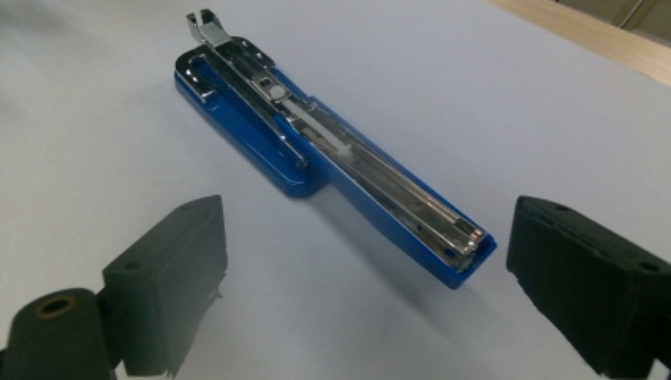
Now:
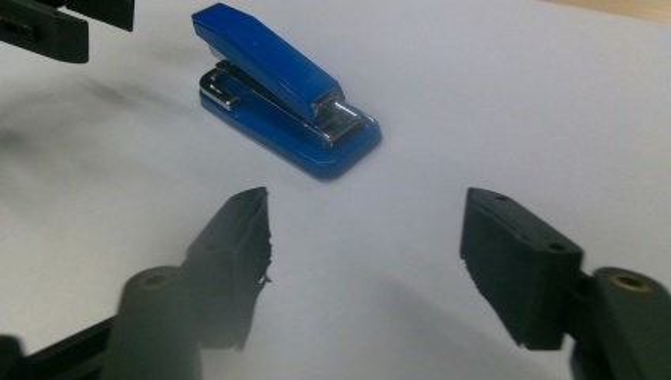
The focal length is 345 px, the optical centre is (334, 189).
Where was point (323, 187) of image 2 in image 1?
[292, 205]
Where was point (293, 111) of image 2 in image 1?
[270, 120]
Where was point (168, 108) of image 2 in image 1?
[139, 84]
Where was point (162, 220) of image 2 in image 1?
[118, 218]
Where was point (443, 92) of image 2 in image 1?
[428, 116]
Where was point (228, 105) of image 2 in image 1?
[203, 97]
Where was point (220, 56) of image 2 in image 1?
[201, 39]
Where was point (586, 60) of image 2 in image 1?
[570, 105]
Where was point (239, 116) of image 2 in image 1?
[214, 110]
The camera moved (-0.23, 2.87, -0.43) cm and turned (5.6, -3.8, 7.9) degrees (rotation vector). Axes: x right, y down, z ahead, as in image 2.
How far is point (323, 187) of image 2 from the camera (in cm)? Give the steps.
Same point in image 1: (292, 205)
Lens distortion: small
With the camera's turn undone = (292, 205) rotated by (-5.6, 3.8, -7.9) degrees = (320, 243)
Parallax in y = 243 - 187 = 56 px
Pixels from centre = 243 - 189 = 54 px
Depth = (focal length * move down - pixels from centre * move ahead) / parallax = (345 * 2.87 - 54 * (-0.43)) / 56 = (990.15 - (-23.22)) / 56 = 1013.37 / 56 = 18.1 cm
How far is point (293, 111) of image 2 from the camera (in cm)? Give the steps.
Same point in image 1: (270, 120)
Lens distortion: small
With the camera's turn undone = (270, 120) rotated by (-5.6, 3.8, -7.9) degrees = (288, 163)
Parallax in y = 163 - 111 = 52 px
Pixels from centre = 163 - 189 = -26 px
Depth = (focal length * move down - pixels from centre * move ahead) / parallax = (345 * 2.87 - (-26) * (-0.43)) / 52 = (990.15 - 11.18) / 52 = 978.97 / 52 = 18.8 cm
